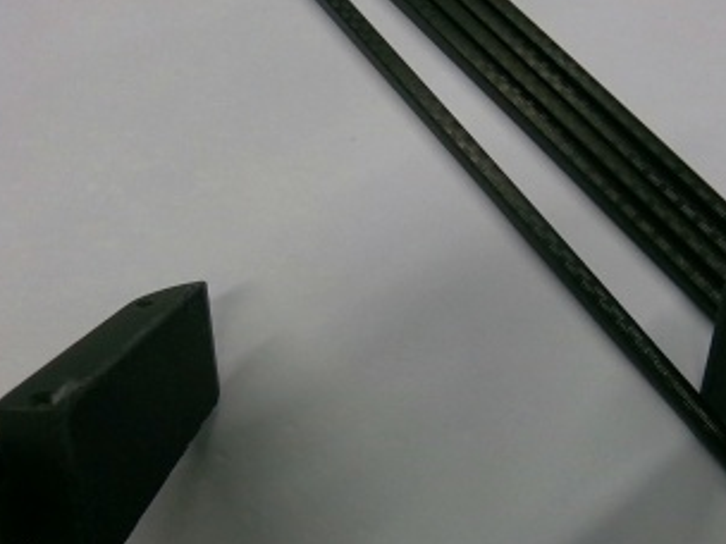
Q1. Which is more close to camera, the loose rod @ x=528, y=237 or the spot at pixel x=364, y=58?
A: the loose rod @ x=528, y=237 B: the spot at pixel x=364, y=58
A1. A

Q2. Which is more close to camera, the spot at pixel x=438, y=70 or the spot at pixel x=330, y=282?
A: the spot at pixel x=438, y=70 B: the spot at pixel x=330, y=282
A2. B

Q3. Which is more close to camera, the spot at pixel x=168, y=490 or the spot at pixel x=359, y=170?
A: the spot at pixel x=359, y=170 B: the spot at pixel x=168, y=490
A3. B

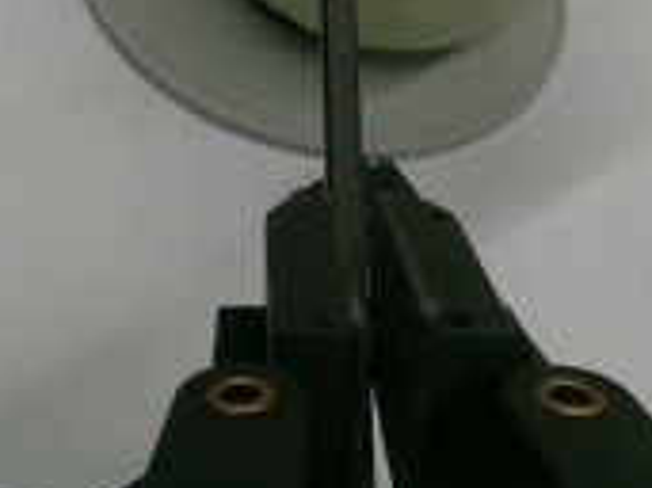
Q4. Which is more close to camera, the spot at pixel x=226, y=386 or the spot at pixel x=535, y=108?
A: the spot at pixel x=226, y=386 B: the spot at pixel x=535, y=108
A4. A

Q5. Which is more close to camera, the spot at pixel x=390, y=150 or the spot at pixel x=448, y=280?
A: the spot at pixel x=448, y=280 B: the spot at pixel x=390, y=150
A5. A

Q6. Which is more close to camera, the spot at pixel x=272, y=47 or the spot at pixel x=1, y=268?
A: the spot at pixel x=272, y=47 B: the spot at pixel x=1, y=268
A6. B

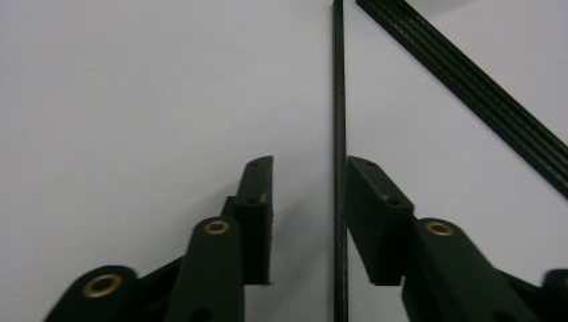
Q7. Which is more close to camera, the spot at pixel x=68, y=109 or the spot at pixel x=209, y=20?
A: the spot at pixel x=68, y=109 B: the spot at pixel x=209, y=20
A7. A

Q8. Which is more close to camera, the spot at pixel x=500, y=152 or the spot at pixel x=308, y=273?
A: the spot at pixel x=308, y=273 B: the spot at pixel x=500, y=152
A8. A

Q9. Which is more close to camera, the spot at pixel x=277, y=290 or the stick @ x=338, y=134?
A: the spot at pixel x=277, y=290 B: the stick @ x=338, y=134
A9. A

